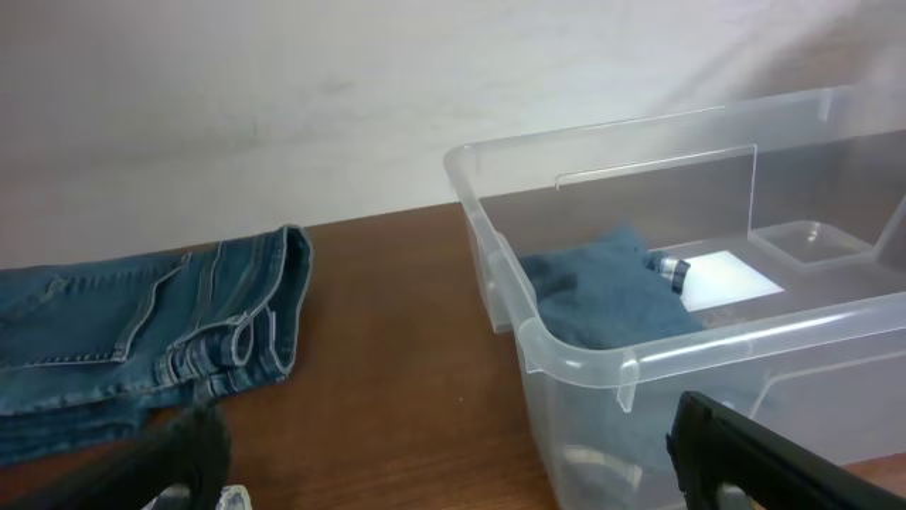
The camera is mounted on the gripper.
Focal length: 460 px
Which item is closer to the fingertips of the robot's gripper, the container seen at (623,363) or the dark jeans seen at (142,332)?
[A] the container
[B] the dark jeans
[A] the container
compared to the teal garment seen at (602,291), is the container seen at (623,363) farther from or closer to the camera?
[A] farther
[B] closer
[B] closer
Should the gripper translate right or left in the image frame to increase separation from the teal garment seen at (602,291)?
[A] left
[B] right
[A] left
